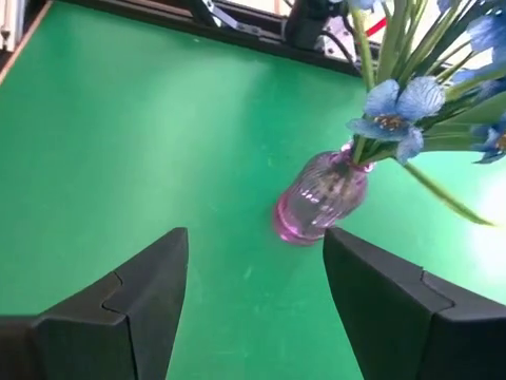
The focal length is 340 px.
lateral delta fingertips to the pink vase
Right: 0.070 meters.
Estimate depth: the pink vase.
0.301 meters.
